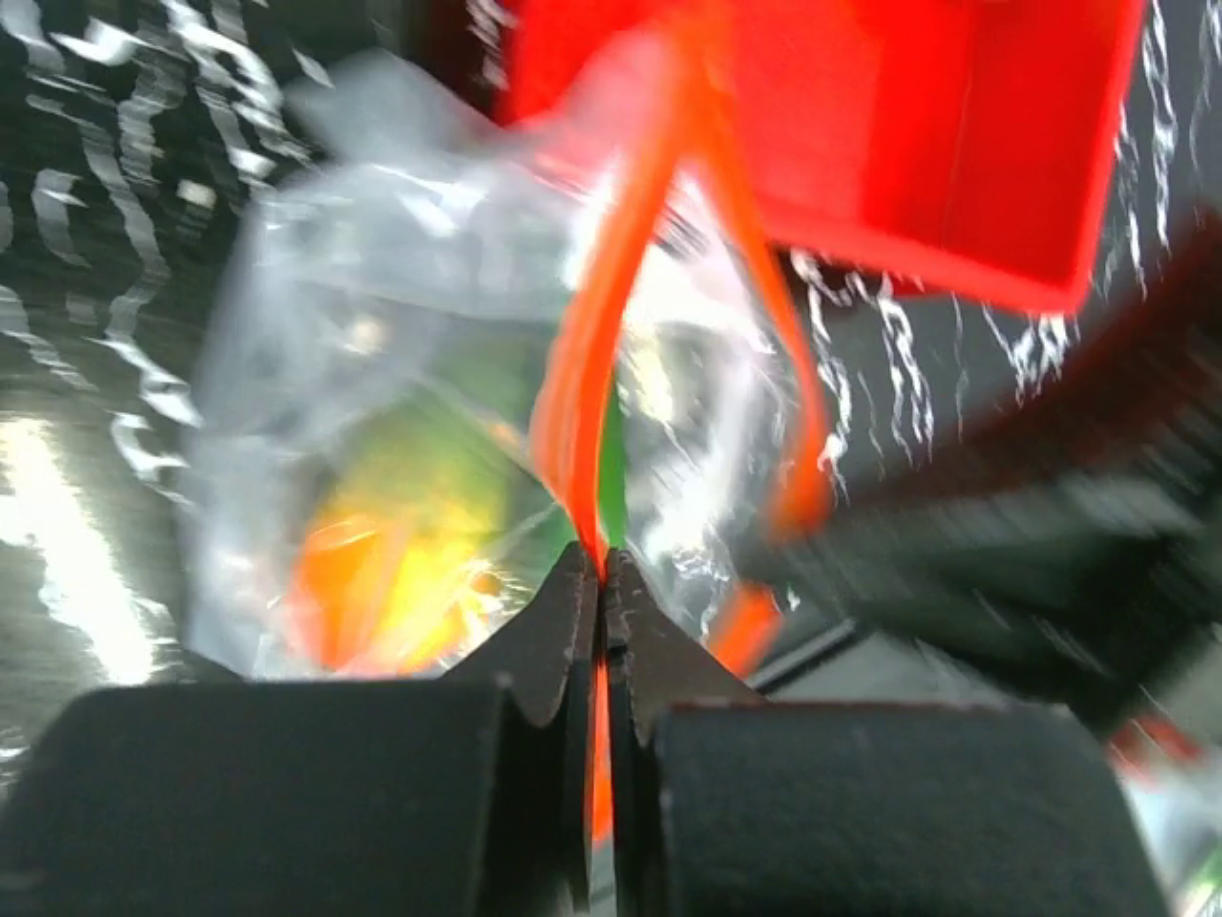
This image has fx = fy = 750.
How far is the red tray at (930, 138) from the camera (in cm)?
35.4
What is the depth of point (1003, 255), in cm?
37.8
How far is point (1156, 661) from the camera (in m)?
0.136
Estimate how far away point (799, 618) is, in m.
0.412
